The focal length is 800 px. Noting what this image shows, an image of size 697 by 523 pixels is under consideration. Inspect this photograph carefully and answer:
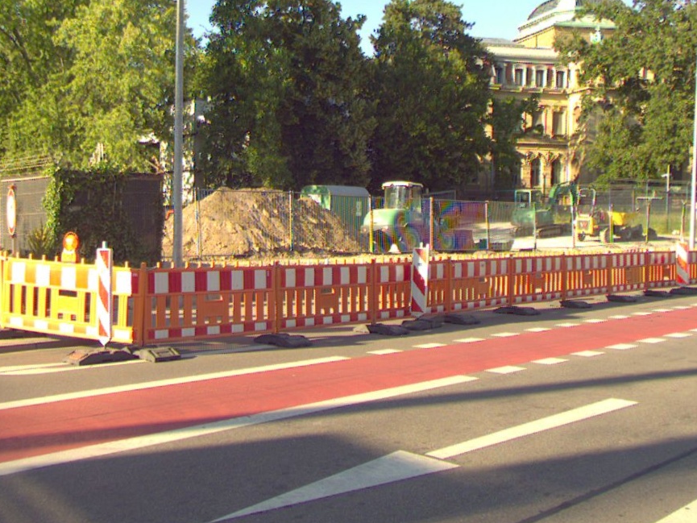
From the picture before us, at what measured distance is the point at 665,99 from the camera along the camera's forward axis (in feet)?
223

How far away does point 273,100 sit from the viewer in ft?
149

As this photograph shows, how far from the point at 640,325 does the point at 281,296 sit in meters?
6.21

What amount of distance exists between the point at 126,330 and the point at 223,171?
127ft

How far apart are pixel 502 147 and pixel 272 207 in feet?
199

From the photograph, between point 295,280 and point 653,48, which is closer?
point 295,280

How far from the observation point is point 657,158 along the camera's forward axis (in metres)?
74.2

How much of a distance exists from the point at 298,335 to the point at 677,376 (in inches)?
177

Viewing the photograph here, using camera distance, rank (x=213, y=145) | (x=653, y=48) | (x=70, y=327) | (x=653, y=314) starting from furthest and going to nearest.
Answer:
1. (x=653, y=48)
2. (x=213, y=145)
3. (x=653, y=314)
4. (x=70, y=327)

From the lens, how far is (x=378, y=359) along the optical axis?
9.53 m

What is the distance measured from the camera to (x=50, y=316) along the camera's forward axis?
38.1 ft

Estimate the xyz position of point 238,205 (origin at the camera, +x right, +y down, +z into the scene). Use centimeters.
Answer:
(-350, -172, 2514)

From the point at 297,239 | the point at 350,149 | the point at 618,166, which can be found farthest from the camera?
the point at 618,166

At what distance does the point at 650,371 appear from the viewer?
9.22 metres

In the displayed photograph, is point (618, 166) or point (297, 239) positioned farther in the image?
point (618, 166)

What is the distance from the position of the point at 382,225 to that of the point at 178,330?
2059cm

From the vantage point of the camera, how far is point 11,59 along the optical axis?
4088 cm

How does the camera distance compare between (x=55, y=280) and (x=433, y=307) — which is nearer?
(x=55, y=280)

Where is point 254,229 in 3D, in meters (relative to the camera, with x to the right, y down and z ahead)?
(-2.87, -0.93, 24.04)

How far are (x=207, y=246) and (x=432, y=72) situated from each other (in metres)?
33.7

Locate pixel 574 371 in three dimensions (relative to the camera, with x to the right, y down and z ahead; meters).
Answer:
(2.34, 1.12, 9.10)

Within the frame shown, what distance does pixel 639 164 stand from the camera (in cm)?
7727

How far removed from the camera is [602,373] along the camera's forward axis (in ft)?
29.5
